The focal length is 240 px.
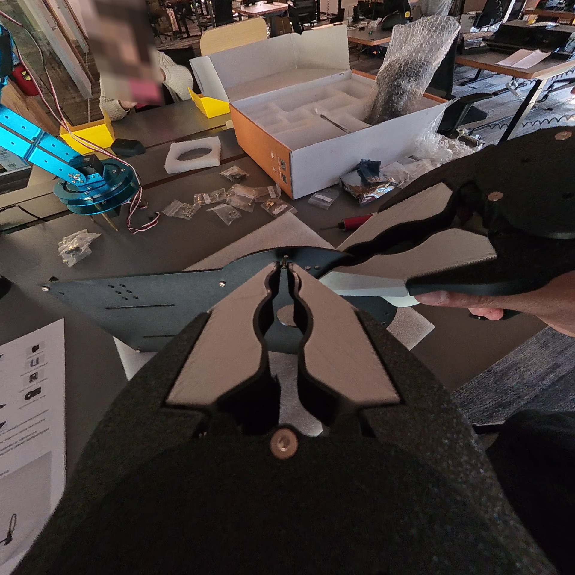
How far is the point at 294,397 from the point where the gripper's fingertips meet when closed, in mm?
159

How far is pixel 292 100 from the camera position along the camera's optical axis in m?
0.564

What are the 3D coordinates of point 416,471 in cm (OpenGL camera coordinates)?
(2.5, -3.6, -4.7)

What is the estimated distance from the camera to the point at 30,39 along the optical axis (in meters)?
2.908

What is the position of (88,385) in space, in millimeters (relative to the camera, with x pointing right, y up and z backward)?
(-227, -112, -275)

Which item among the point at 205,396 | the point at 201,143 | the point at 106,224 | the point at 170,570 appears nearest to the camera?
the point at 170,570

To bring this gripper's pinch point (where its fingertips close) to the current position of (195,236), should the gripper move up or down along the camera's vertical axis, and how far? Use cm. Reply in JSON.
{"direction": "up", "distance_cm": 7.3}

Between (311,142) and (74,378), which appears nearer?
(74,378)

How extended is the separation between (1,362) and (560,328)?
54.8cm

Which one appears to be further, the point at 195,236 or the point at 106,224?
the point at 106,224

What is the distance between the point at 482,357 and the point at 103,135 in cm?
171.6

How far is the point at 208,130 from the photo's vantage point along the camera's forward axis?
1.308m

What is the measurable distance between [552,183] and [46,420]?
17.61 inches

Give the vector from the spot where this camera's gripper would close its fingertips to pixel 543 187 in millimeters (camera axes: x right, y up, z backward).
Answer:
(120, 32, 40)

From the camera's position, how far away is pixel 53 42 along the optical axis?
381.9 centimetres

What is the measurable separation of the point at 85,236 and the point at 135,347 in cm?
28.2

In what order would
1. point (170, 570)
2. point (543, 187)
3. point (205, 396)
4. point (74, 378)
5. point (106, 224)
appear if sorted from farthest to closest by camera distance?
point (106, 224) → point (74, 378) → point (543, 187) → point (205, 396) → point (170, 570)

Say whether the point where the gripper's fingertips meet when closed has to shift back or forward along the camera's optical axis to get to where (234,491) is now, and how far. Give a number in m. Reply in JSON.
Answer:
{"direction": "back", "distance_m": 0.108}

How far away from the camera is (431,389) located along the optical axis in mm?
67

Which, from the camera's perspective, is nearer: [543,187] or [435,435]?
[435,435]

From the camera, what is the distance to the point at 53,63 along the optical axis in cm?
347.8

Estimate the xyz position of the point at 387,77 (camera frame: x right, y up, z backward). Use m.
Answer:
(0.198, 0.414, -0.476)

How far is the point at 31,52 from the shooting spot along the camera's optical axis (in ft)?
9.257

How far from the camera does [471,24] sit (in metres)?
3.189

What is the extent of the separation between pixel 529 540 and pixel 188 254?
0.410 m

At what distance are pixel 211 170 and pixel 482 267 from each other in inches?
21.89

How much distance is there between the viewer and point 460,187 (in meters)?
0.139
